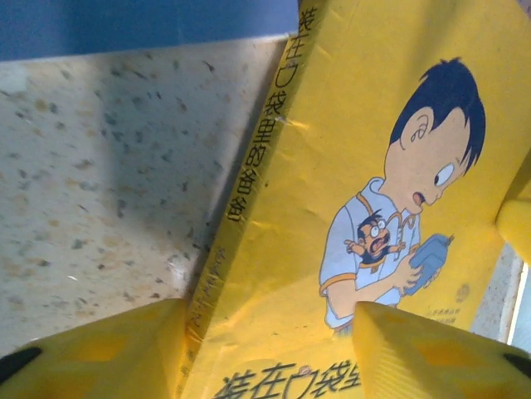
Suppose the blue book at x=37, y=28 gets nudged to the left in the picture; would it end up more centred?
no
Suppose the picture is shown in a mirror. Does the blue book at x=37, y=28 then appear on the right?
yes
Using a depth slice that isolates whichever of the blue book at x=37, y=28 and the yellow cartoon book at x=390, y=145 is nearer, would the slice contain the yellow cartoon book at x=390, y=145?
no
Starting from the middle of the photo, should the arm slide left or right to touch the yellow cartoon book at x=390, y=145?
right
